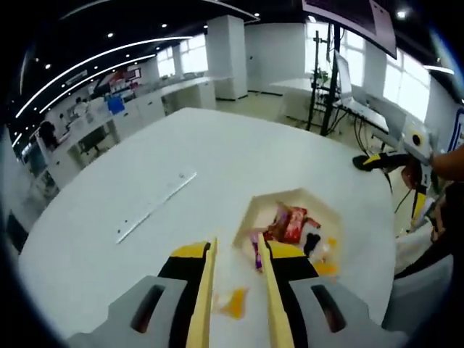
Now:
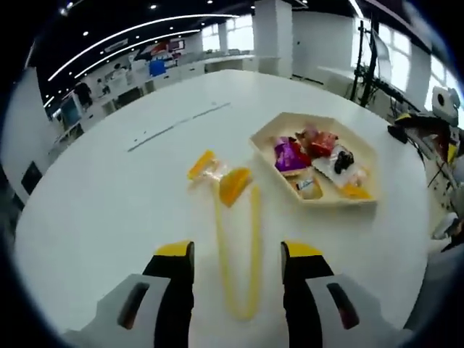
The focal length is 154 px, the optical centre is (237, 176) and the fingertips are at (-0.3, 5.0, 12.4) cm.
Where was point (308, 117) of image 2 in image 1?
[278, 195]
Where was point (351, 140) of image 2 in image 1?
[318, 209]
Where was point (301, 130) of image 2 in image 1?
[273, 216]
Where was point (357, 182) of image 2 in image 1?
[323, 258]
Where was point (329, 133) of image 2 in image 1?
[298, 209]
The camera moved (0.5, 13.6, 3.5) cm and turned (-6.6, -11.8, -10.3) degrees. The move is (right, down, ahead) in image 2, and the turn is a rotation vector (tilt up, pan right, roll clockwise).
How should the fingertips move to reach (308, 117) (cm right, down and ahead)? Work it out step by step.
In image 1: (278, 195)
Lens distortion: too large to triangulate
Depth by eye ≈ 25.5 cm
Right of the camera ≈ 13.6 cm
Down from the camera ≈ -11.4 cm
Offset = (right, down, depth) - fingertips = (13.6, -11.4, 25.5) - (-0.3, 5.0, 12.4) = (13.9, -16.4, 13.1) cm
Between the fingers? no
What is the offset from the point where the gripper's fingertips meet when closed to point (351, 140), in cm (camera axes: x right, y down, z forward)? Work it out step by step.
In image 1: (318, 209)
Lens distortion: too large to triangulate
Depth by eye ≈ 22.0 cm
Right of the camera ≈ 21.0 cm
Down from the camera ≈ -6.8 cm
Offset = (right, down, depth) - fingertips = (21.0, -6.8, 22.0) - (-0.3, 5.0, 12.4) = (21.3, -11.8, 9.6) cm
Between the fingers? no
